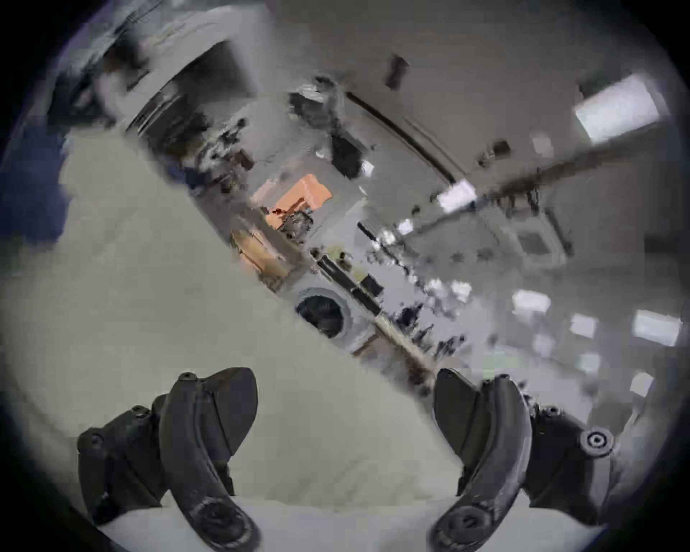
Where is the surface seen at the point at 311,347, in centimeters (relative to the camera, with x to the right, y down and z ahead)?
(-12.3, 26.7, 72.5)

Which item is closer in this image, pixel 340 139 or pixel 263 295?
pixel 263 295

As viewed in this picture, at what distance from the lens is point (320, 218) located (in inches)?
247.16

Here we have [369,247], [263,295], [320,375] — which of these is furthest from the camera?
[369,247]

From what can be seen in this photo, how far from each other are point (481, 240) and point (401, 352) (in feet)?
22.766

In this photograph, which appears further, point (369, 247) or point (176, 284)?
point (369, 247)

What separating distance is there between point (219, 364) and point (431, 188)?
24.529ft

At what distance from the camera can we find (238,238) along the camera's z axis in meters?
1.673

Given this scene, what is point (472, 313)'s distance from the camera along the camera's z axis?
19.110ft

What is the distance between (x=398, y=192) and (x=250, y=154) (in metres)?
5.697

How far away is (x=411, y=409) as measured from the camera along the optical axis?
32.52 inches

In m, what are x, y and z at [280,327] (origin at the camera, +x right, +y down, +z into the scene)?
(-0.224, 0.180, 0.674)

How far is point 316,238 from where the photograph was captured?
20.459 feet

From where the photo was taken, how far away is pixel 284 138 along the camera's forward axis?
524.3cm

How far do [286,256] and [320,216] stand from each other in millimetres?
5048

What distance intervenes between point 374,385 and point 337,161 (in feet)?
20.518

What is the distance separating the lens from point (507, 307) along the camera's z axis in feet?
18.625

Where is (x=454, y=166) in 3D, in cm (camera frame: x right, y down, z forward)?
(238.5, -239.2, 364.4)

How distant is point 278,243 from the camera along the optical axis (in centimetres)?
149.1

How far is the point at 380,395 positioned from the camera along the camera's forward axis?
75.1 cm

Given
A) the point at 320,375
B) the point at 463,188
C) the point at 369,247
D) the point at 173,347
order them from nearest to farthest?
the point at 173,347 → the point at 320,375 → the point at 463,188 → the point at 369,247

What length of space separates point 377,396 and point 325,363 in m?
0.273

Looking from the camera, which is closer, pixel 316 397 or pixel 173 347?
pixel 173 347
